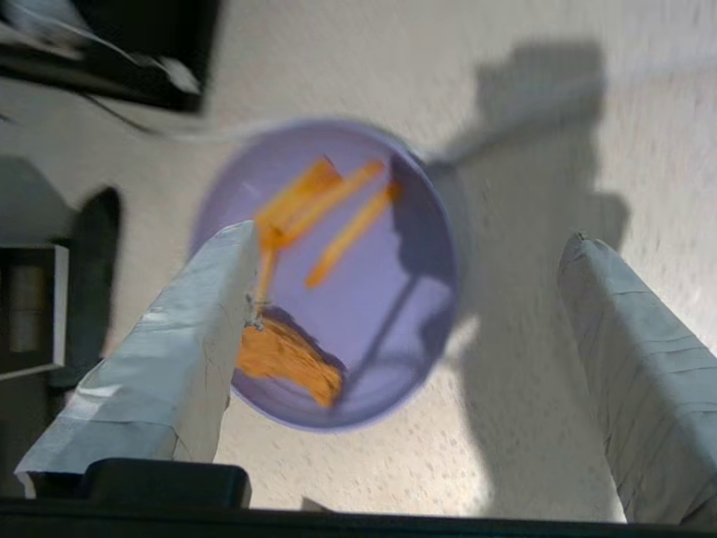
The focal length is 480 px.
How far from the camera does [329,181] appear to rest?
0.328 m

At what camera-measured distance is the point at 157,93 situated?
372mm

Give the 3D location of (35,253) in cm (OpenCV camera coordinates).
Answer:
(-24.6, -1.2, 36.5)

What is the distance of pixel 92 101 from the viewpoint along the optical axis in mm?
411

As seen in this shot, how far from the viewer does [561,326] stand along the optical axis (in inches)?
11.06

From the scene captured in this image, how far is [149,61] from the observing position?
35.8 centimetres

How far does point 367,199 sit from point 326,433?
0.163 metres

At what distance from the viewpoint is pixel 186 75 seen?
0.368m

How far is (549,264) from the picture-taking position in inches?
11.10

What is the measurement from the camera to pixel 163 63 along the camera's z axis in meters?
0.362

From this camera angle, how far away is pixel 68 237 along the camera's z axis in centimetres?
40.3

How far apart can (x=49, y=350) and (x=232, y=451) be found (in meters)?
0.165

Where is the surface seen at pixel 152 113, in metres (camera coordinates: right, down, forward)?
(-0.166, -0.126, 0.389)

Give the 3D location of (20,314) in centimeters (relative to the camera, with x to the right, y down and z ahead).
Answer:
(-25.0, 3.4, 35.4)
